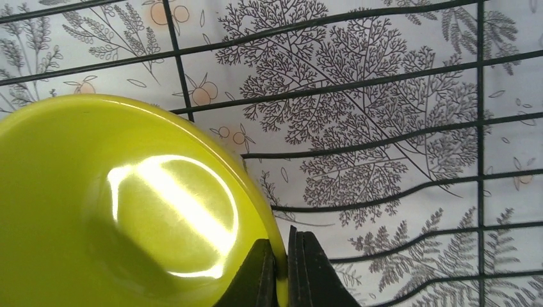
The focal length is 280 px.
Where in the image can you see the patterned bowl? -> not in this picture
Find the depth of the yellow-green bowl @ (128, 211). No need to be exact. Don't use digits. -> thirteen centimetres
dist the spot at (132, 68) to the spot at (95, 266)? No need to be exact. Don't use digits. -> ten centimetres
